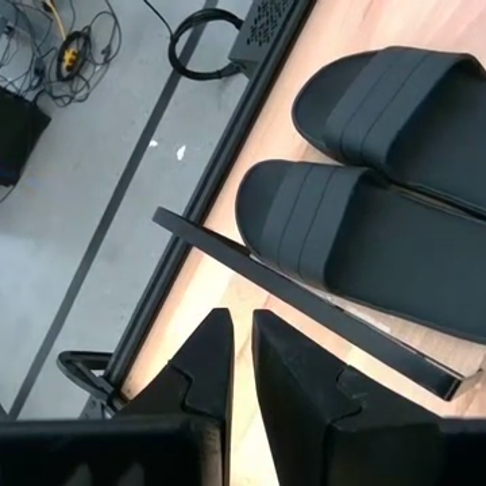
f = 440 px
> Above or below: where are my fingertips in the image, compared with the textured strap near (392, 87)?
below
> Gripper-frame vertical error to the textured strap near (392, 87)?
up 0.057 m
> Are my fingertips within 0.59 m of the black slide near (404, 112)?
yes
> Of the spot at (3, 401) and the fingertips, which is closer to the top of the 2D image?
the fingertips
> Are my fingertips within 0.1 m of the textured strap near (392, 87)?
no
